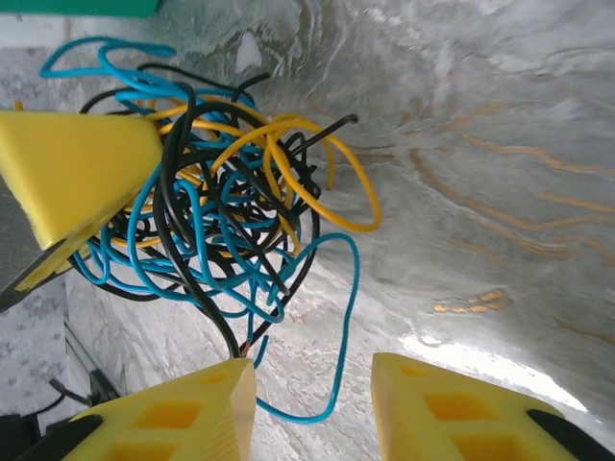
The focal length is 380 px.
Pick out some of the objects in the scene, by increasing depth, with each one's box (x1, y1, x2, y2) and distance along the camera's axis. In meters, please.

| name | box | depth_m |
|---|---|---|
| black wire | [81, 62, 357, 357] | 0.088 |
| yellow wire | [263, 160, 302, 256] | 0.107 |

